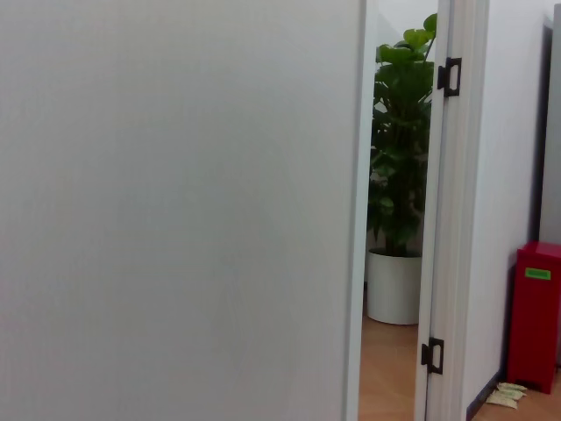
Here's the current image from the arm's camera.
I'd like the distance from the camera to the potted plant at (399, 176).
2.63 m.
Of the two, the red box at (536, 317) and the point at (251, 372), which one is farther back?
The red box at (536, 317).
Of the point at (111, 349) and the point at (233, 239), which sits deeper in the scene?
The point at (233, 239).
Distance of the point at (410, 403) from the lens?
1.98 m.
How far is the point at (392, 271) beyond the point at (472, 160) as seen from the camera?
1.07 m.
